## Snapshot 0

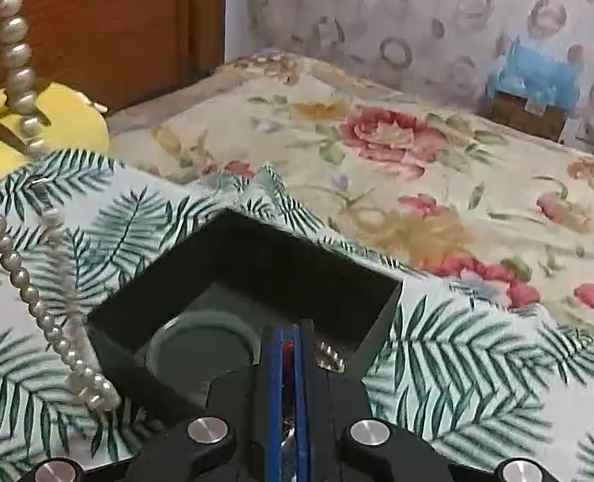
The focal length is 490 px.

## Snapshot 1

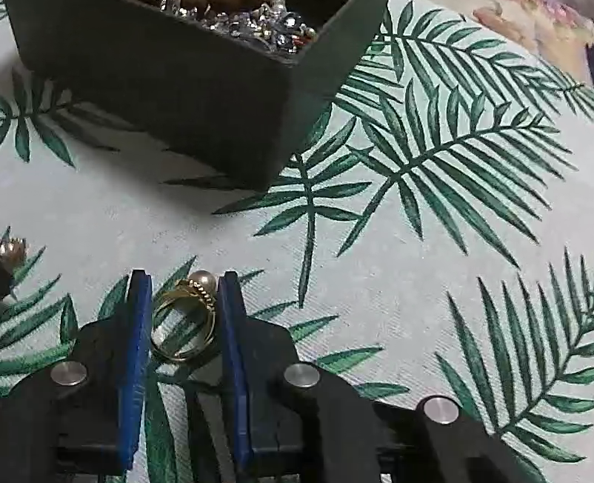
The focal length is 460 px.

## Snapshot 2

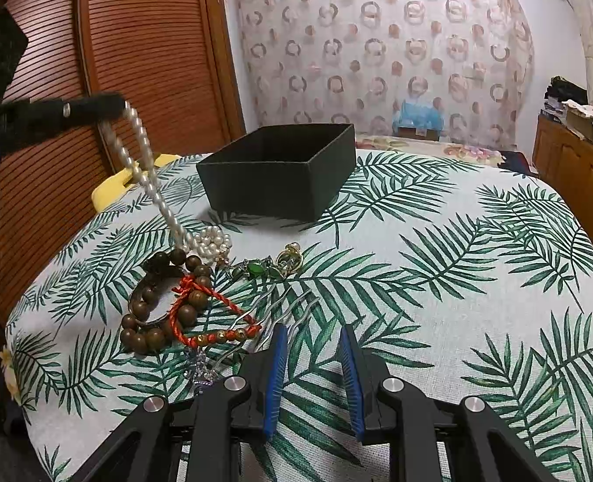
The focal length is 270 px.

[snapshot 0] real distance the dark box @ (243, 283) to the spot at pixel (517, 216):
78.9cm
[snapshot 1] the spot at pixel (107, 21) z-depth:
11.9cm
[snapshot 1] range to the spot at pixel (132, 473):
10.3cm
